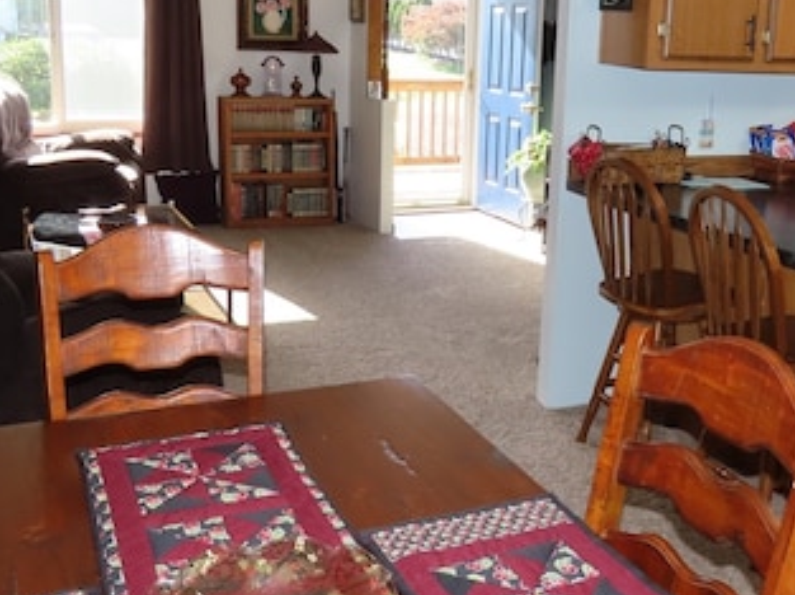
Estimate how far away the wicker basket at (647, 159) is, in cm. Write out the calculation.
Opposite edges: (606, 154), (686, 160)
True size ≈ 28.3 cm
Size in the image = √((686 − 606)² + (160 − 154)²) = 80 px
Focal length ≈ 1000 px
Depth = focal length × true size ÷ size in the image = 1000 × 28.3 ÷ 80 = 353.8 cm
